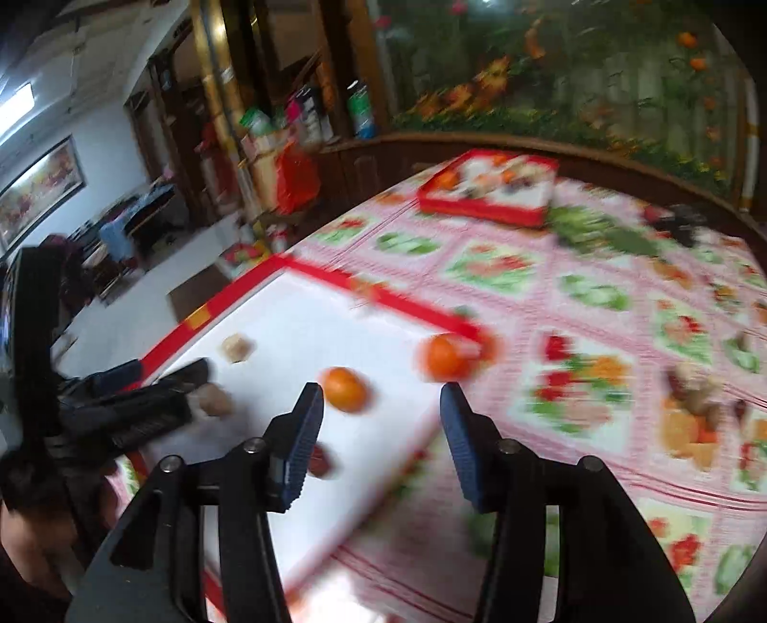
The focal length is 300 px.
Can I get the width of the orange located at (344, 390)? 1.3 in
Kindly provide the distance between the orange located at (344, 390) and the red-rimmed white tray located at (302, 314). 4.6 in
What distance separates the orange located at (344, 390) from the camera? 7.0 in
